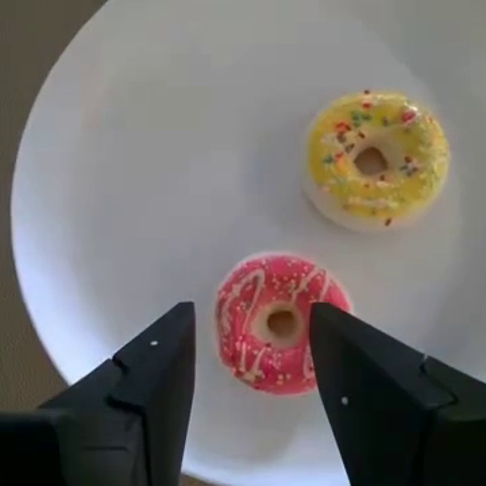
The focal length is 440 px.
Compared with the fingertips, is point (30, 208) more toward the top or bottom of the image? Point (30, 208) is nearer the top of the image than the fingertips.
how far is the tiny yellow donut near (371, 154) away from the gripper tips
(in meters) The tiny yellow donut near (371, 154) sits 0.07 metres from the gripper's fingertips.
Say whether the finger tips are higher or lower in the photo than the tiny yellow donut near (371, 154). The finger tips are lower in the photo.
